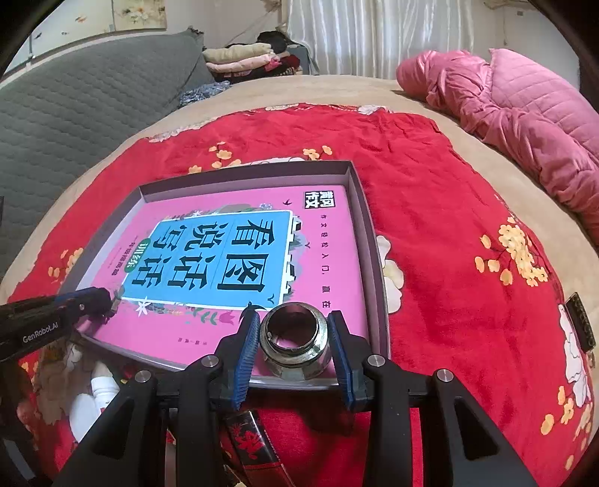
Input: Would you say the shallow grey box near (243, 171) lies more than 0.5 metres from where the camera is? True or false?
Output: false
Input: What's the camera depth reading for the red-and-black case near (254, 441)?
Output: 0.098 metres
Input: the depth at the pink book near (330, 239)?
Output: 0.198 metres
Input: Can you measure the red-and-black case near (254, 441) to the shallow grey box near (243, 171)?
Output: 0.266 metres
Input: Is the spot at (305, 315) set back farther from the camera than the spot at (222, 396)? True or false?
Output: true
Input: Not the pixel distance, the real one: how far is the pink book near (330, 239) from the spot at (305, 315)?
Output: 0.095 metres
